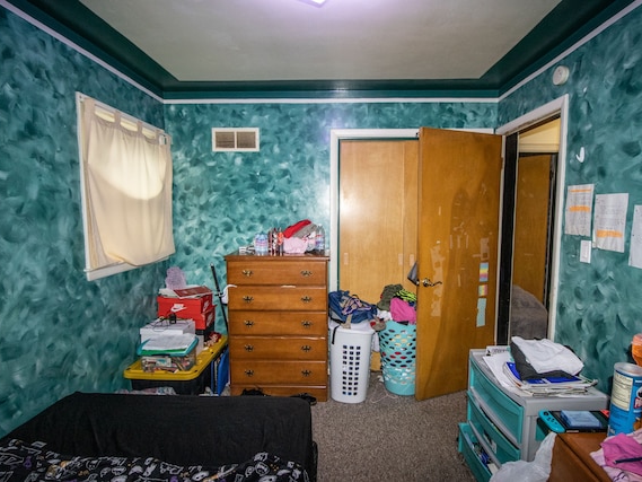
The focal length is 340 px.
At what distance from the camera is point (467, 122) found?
3.24 meters

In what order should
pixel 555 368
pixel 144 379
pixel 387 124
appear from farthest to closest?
pixel 387 124
pixel 144 379
pixel 555 368

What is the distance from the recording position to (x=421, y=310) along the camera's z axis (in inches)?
108

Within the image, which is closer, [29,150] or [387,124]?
[29,150]

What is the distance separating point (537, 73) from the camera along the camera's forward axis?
2.50m

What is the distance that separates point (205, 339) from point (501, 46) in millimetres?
3241

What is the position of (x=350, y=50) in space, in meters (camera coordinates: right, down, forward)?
(0.21, -1.35, 2.41)

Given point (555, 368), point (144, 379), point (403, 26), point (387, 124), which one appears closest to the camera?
point (555, 368)

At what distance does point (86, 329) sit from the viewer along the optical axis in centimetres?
228

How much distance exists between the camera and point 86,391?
89.9 inches

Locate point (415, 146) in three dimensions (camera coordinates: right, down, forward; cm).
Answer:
(91, -91, 326)

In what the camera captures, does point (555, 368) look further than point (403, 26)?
No

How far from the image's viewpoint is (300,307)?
112 inches

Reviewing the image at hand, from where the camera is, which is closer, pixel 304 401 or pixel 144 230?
pixel 304 401

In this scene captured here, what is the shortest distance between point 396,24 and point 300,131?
1410 millimetres

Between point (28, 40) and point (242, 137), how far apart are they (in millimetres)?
1656

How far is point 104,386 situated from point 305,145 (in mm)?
2557

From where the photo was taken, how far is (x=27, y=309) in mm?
1854

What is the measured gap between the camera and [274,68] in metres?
2.74

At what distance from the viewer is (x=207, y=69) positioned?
2767mm

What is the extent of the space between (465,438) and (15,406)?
2.55 metres

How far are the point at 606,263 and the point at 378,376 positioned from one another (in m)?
2.15

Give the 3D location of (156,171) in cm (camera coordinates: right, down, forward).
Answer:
(-141, -60, 294)
